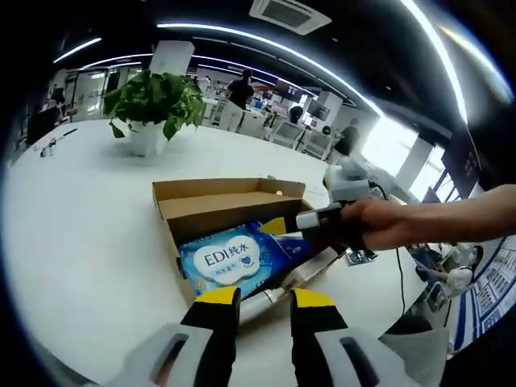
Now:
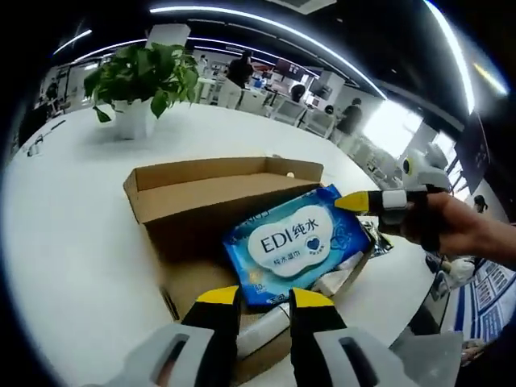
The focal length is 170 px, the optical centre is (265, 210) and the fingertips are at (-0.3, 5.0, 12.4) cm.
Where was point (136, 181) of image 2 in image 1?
[155, 192]
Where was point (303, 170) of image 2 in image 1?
[289, 189]
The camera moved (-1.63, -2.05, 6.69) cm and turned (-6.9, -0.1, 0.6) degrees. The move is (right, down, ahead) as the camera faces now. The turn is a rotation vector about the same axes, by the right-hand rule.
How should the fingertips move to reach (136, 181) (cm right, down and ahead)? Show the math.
Match in image 1: (155, 192)
Lens distortion: too large to triangulate
Depth: about 21.8 cm
Right of the camera: about -21.3 cm
Down from the camera: about -4.9 cm
Offset = (right, down, depth) - fingertips = (-21.3, -4.9, 21.8) - (-0.3, 5.0, 12.4) = (-21.0, -9.9, 9.4) cm
Would the fingertips close on that exact spot? no
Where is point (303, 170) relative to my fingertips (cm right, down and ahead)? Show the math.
Match in image 1: (289, 189)
Lens distortion: too large to triangulate
Depth: about 33.6 cm
Right of the camera: about 7.7 cm
Down from the camera: about -8.2 cm
Offset = (right, down, depth) - fingertips = (7.7, -8.2, 33.6) - (-0.3, 5.0, 12.4) = (8.0, -13.2, 21.2) cm
Would the fingertips close on that exact spot? no
